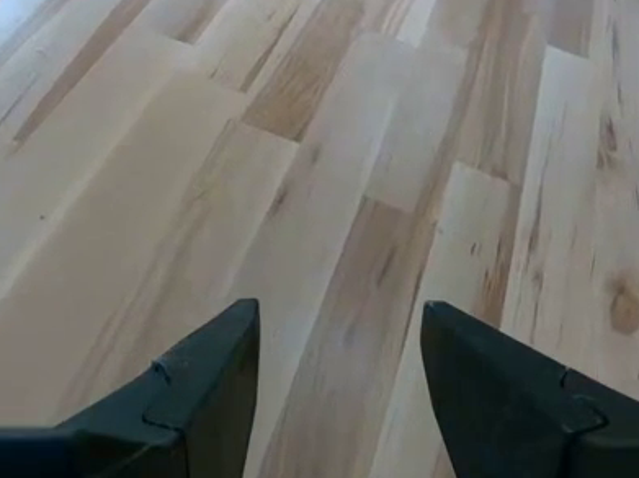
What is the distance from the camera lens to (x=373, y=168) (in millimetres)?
304

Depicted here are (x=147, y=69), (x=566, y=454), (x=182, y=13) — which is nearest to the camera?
(x=566, y=454)

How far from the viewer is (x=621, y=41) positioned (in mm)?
408

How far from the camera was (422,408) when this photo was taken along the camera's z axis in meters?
0.240

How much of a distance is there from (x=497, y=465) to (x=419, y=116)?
0.916 ft

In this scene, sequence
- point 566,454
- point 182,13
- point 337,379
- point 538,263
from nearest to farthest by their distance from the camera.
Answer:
point 566,454, point 337,379, point 538,263, point 182,13

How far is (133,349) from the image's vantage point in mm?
231

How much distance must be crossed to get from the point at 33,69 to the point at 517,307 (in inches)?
11.79

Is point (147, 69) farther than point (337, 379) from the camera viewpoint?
Yes

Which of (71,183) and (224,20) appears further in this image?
(224,20)

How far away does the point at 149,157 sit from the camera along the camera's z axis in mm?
282

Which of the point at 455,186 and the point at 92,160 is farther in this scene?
the point at 455,186

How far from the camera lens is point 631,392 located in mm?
262

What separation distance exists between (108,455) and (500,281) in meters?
0.268

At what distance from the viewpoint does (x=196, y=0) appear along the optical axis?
352 mm

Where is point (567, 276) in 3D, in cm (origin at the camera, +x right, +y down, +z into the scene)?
(13.4, 2.0, 28.9)

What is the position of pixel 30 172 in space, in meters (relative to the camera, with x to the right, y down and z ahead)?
(-0.148, -0.034, 0.265)

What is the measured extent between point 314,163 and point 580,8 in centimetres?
28.1

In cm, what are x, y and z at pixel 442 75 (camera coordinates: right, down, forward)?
(8.1, -10.9, 35.4)

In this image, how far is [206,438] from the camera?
0.204 feet

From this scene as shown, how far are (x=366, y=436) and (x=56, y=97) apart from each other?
24.4cm

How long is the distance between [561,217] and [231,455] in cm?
28.1

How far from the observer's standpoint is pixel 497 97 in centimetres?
35.2
